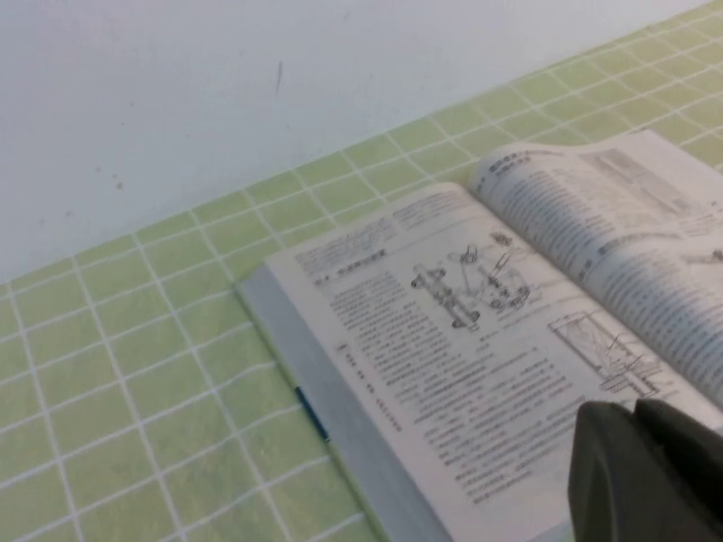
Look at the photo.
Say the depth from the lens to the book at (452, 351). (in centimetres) The camera is 41.7 centimetres from the book at (452, 351).
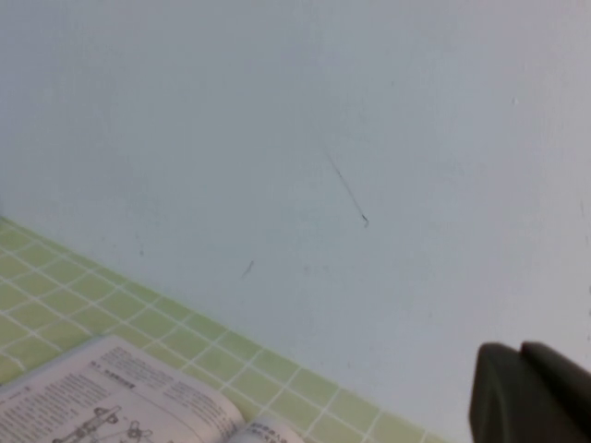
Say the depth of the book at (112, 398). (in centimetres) The camera is 48.8 centimetres from the book at (112, 398).
